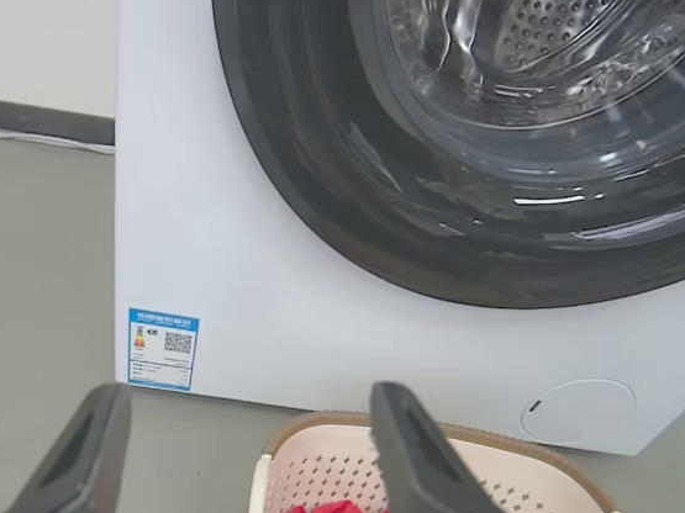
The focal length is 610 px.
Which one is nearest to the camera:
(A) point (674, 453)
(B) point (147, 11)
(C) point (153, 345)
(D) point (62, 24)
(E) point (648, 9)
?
(B) point (147, 11)

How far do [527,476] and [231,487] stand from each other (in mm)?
274

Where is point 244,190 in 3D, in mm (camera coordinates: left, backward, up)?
(77, -466, 51)

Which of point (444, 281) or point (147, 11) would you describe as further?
point (444, 281)

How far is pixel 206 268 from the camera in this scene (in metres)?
0.514

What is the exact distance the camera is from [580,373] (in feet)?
2.052

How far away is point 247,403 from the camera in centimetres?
64.3

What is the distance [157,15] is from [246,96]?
7.4 cm

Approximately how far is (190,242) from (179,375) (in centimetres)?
18.0

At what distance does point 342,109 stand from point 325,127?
0.017 m

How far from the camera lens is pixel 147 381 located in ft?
1.992

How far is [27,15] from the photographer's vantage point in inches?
36.10

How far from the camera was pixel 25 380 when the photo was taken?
600 mm

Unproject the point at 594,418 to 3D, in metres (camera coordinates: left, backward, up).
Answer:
(-0.271, -0.676, -0.177)

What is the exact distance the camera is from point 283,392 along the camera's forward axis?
2.053 feet

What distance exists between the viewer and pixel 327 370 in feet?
1.995

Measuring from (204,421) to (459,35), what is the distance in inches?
16.98

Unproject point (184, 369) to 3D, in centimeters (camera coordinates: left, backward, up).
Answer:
(16.4, -59.8, -11.6)

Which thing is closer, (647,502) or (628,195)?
(628,195)

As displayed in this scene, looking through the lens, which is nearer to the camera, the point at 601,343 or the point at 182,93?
the point at 182,93

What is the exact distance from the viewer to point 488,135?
48.5 centimetres

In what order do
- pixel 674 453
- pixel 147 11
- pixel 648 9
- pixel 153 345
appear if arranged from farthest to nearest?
1. pixel 674 453
2. pixel 153 345
3. pixel 648 9
4. pixel 147 11

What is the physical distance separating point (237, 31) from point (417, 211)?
19.2cm
